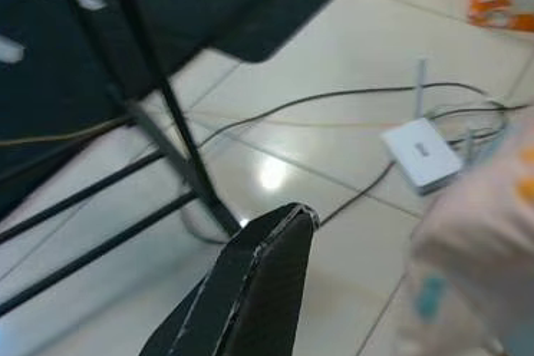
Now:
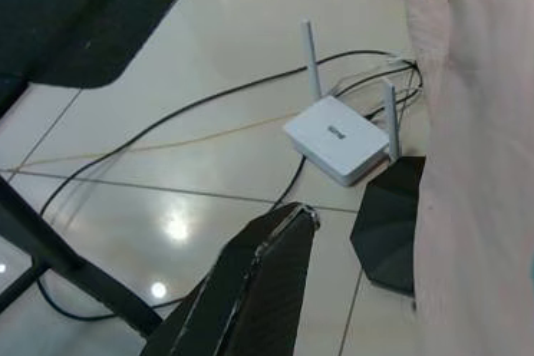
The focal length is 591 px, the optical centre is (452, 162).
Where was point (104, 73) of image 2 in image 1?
[260, 53]
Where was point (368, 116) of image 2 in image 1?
[451, 142]
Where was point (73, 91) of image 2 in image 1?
[235, 61]
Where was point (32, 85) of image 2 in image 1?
[206, 49]
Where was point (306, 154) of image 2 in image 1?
[394, 160]
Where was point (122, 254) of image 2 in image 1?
[241, 200]
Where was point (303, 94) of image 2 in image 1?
[405, 109]
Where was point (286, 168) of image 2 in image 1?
[376, 168]
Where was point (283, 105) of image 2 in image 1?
[387, 114]
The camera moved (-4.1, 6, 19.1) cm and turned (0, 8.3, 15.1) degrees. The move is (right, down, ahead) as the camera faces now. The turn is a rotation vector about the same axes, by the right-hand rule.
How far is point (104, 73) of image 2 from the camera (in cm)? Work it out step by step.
Same point in image 1: (260, 53)
Lens distortion: small
With the camera's turn undone = (260, 53) rotated by (0, -8.3, -15.1) degrees = (137, 115)
Shift in y = 115 - 73 = 42 px
Pixels from centre = 115 - 162 = -47 px
Depth = (focal length × move down - pixels from centre × move ahead) / shift = (591 × 6 - (-47) × 19.1) / 42 = (3546 - (-897.7)) / 42 = 4443.7 / 42 = 105.8 cm
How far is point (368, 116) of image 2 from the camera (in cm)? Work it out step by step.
Same point in image 1: (451, 142)
Lens distortion: small
With the camera's turn undone = (451, 142) rotated by (0, -8.3, -15.1) degrees = (360, 154)
Shift in y = 154 - 116 = 38 px
Pixels from centre = 154 - 162 = -8 px
Depth = (focal length × move down - pixels from centre × move ahead) / shift = (591 × 6 - (-8) × 19.1) / 38 = (3546 - (-152.8)) / 38 = 3698.8 / 38 = 97.3 cm
